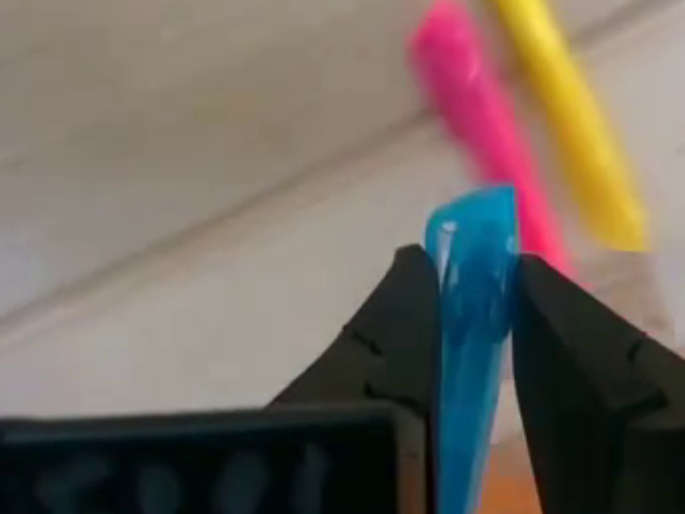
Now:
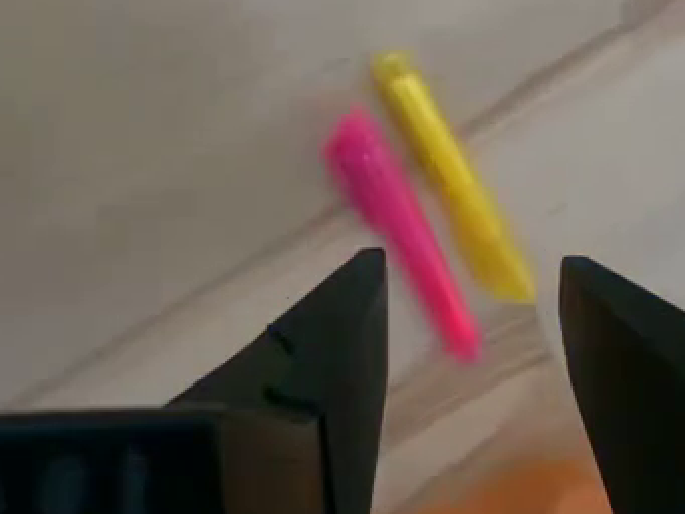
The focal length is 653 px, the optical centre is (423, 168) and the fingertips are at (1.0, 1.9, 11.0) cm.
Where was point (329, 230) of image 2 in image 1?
[410, 141]
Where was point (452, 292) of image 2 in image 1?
[551, 230]
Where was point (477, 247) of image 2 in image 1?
[583, 181]
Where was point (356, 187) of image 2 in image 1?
[443, 95]
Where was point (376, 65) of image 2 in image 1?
out of view
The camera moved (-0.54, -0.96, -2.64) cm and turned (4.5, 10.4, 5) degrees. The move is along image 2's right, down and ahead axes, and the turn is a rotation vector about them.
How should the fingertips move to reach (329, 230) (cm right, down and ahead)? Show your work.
In image 1: (410, 141)
Lens distortion: small
Without the rotation = (410, 141) rotated by (-4.5, -10.4, -5) degrees = (290, 199)
Parallax in x = 290 - 329 = -39 px
Pixels from centre = 290 - 423 = -133 px
Depth = (focal length · move right - pixels from centre · move ahead) / parallax = (653 · (-0.54) - (-133) · (-2.64)) / (-39) = (-352.62 - 351.12) / (-39) = -703.74 / (-39) = 18.0 cm
Right of the camera = (x - centre x) · depth / focal length = (329 - 423) · 18.0 / 653 = -2.6 cm
Down from the camera = (y - centre y) · depth / focal length = (230 - 168) · 18.0 / 653 = 1.7 cm
From the fingertips = (right, down, depth) - fingertips = (-2.6, 1.7, 18.0) - (1.0, 1.9, 11.0) = (-3.6, -0.2, 7.0) cm
Is that point where the fingertips would close? no
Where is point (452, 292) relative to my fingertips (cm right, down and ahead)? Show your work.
In image 1: (551, 230)
Lens distortion: small
Without the rotation = (551, 230) rotated by (-4.5, -10.4, -5) degrees = (439, 274)
Parallax in y = 274 - 292 = -18 px
Pixels from centre = 274 - 168 = 106 px
Depth = (focal length · move down - pixels from centre · move ahead) / parallax = (653 · (-0.96) - 106 · (-2.64)) / (-18) = (-626.88 - (-279.84)) / (-18) = -347.04 / (-18) = 19.3 cm
Right of the camera = (x - centre x) · depth / focal length = (452 - 423) · 19.3 / 653 = 0.9 cm
Down from the camera = (y - centre y) · depth / focal length = (292 - 168) · 19.3 / 653 = 3.7 cm
From the fingertips = (right, down, depth) - fingertips = (0.9, 3.7, 19.3) - (1.0, 1.9, 11.0) = (-0.1, 1.8, 8.3) cm
Is that point where the fingertips would close? no
